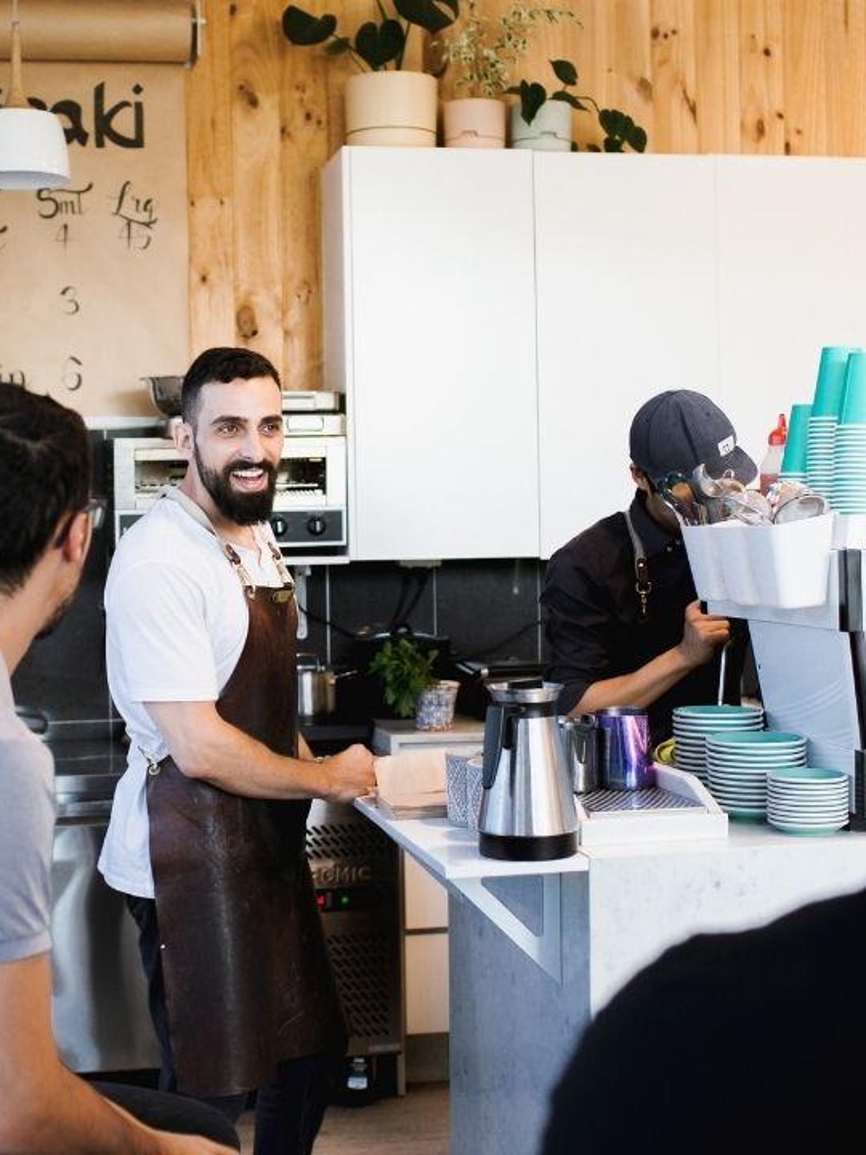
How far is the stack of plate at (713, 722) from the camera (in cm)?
267.0
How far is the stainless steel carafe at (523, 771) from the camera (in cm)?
226.6
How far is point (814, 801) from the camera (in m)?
2.39
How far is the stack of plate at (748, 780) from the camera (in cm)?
251.2
